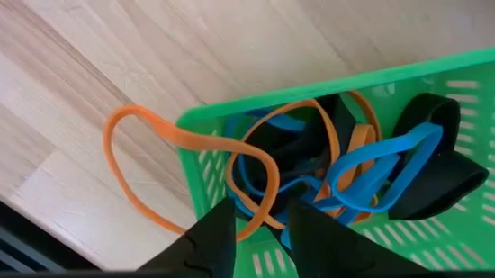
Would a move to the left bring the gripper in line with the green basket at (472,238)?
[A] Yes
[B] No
B
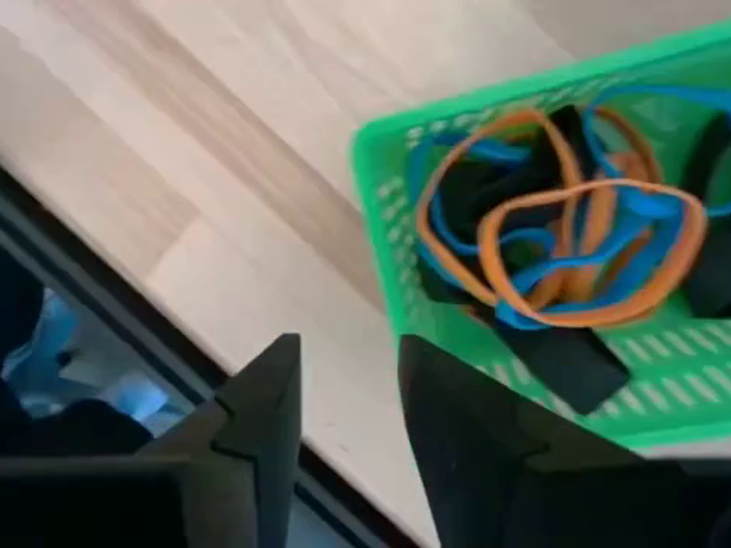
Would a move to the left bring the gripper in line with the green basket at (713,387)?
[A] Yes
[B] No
B
